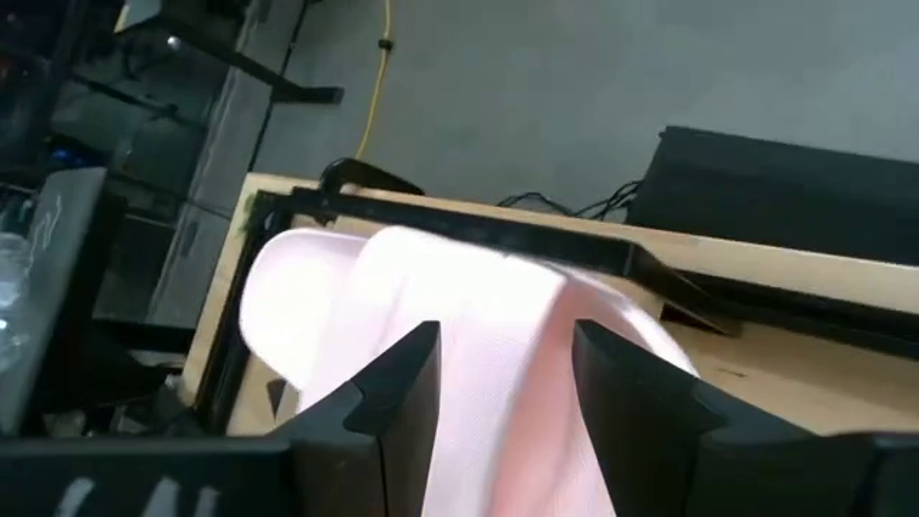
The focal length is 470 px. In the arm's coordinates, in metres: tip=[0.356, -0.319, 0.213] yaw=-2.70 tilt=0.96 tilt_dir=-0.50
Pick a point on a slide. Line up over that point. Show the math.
Slide: at (488, 331)
Where the gripper would land: (732, 396)
Offset right in the picture ≈ -0.023 m
Offset up in the picture ≈ 0.008 m
Picture right, in the arm's axes = (cos(yaw), sin(yaw)) = (cos(-2.70), sin(-2.70)) = (-0.904, -0.427)
Picture up, in the arm's axes = (-sin(yaw), cos(yaw)) = (0.427, -0.904)
Move = offset right × picture right + offset up × picture up = -0.023 × (-0.904, -0.427) + 0.008 × (0.427, -0.904) = (0.024, 0.003) m
Target = tip + move = (0.356, -0.319) + (0.024, 0.003) = (0.380, -0.316) m
Length of the move = √(0.024² + 0.003²) = 0.024 m
Lined up before the move (within 0.02 m)? 0.024 ≥ 0.02, so no
